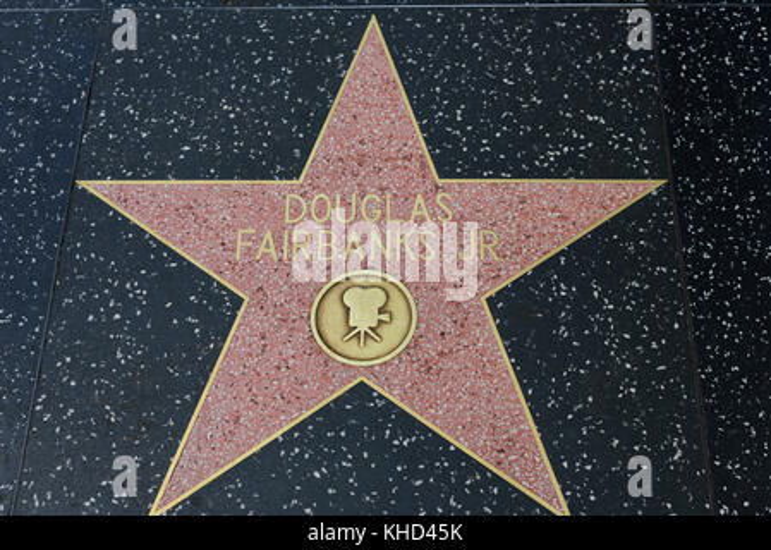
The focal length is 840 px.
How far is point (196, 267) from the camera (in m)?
1.29
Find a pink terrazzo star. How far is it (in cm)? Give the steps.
Position in the image: (282, 303)
Edges: (91, 189), (653, 184)
Apparent size = sqrt((653 - 91)**2 + (189 - 184)**2) = 562 px
Physical size ~ 85.0 cm
Distance from the camera = focal length * physical size / apparent size = 840 * 85.0 / 562 = 127.0 cm
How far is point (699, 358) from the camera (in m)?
1.27
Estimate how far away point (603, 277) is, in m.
1.29
